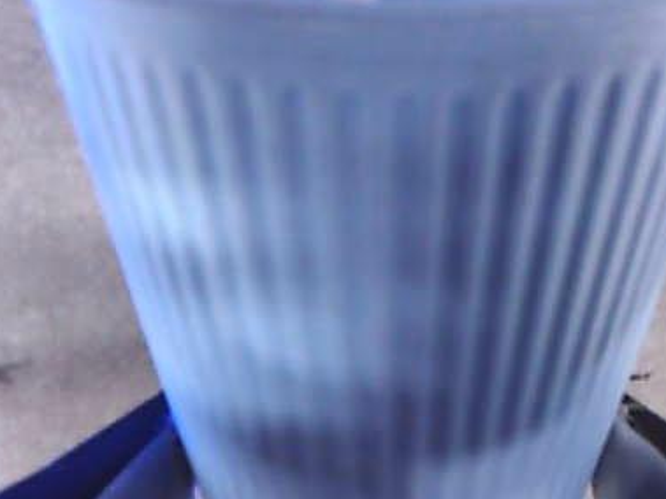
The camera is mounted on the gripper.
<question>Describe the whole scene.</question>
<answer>A pale blue, ribbed plastic cup fills most of the view, close to the camera and slightly blurred. Parts of the gripper show at the lower left and lower right edges. Behind it is a plain greyish-brown surface with a few small dark marks.</answer>
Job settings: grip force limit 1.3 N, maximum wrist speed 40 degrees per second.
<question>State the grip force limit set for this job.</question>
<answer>1.3 N</answer>
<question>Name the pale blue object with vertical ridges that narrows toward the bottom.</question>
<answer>A ribbed plastic cup</answer>
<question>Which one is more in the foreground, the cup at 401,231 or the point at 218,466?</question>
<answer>the cup at 401,231</answer>
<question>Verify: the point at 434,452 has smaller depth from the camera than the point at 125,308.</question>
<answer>yep</answer>
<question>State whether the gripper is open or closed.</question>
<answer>Open, around an object</answer>
